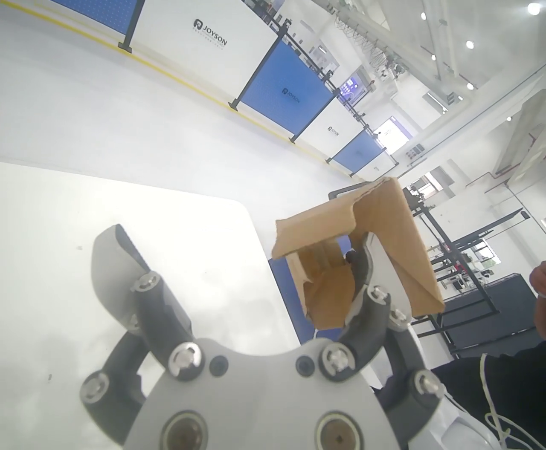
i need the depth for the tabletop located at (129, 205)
0.47 meters
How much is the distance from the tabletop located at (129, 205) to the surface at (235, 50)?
2.86 meters
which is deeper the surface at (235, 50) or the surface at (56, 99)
the surface at (235, 50)
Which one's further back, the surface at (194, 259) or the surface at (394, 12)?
the surface at (394, 12)
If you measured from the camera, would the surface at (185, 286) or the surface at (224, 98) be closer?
the surface at (185, 286)
